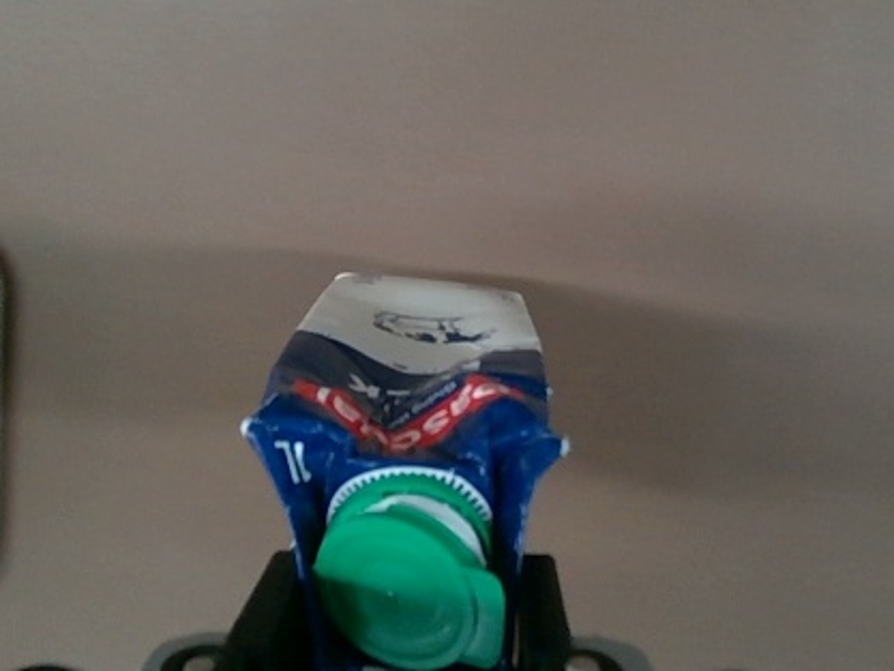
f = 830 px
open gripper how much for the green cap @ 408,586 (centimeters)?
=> 3 cm
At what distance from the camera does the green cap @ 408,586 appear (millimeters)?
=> 140 mm
